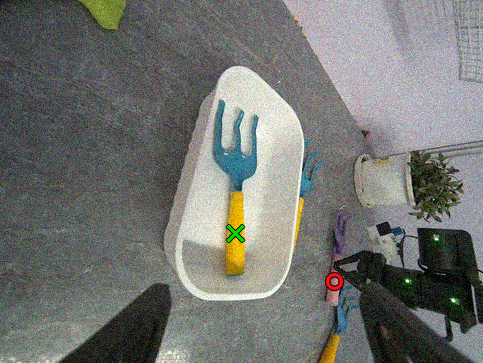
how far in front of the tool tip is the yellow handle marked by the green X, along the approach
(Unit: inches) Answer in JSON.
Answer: {"answer_in": 5.7}
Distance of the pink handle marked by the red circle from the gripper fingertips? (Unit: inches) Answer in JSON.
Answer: {"answer_in": 16.5}
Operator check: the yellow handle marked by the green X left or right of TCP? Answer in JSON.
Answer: {"answer": "left"}
